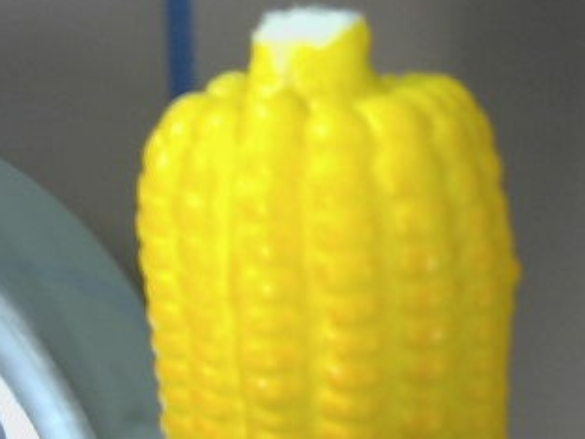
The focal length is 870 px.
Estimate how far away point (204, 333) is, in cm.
11.0
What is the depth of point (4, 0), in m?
0.318
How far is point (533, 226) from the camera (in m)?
0.329
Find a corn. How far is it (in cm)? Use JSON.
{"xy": [329, 268], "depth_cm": 10.2}
